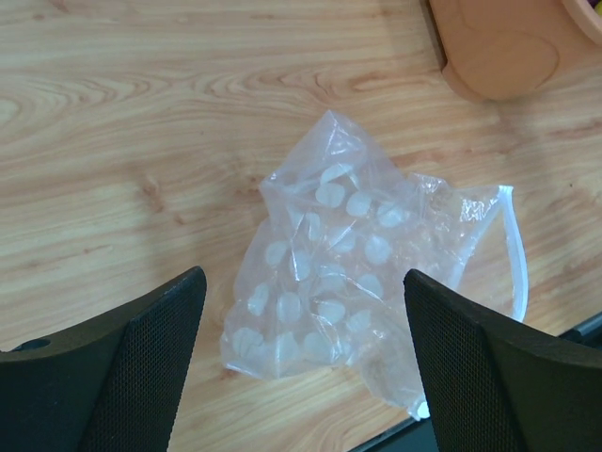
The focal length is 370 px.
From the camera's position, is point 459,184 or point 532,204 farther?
point 532,204

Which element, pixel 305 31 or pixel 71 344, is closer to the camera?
pixel 71 344

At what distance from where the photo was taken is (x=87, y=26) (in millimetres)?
313

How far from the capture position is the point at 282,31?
14.87 inches

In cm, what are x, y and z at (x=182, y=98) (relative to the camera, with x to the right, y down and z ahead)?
(-11.4, -11.9, 33.5)

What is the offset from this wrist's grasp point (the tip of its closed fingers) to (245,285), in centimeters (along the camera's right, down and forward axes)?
(-5.5, 3.1, 18.0)

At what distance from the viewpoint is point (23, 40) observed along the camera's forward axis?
0.295 metres

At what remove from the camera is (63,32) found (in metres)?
0.306

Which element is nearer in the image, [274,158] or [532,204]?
[274,158]

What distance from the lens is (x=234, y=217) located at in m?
0.339

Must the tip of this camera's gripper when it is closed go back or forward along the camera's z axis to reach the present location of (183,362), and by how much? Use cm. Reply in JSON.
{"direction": "back", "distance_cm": 2.5}

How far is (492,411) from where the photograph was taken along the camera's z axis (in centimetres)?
8.0

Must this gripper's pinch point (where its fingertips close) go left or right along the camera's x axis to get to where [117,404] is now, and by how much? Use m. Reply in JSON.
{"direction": "left", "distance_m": 0.041}

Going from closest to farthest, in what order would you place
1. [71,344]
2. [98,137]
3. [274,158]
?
[71,344] → [98,137] → [274,158]

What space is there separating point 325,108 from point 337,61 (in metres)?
0.058

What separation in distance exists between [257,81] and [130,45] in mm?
116

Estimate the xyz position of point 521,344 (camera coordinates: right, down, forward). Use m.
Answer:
(0.048, 0.026, 0.081)

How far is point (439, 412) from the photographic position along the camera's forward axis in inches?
4.30

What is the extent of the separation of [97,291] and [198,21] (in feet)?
0.862

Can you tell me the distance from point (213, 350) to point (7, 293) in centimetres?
16.2

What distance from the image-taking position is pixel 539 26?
32.4 centimetres

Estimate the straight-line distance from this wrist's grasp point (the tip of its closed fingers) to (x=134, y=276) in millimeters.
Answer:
212

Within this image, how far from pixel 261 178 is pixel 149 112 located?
11.4cm

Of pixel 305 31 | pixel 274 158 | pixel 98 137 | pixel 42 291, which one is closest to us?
pixel 42 291

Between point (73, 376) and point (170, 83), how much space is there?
0.322 meters

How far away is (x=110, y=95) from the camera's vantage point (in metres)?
0.313

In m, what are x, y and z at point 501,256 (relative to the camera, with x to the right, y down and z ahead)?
(0.240, 0.034, 0.449)
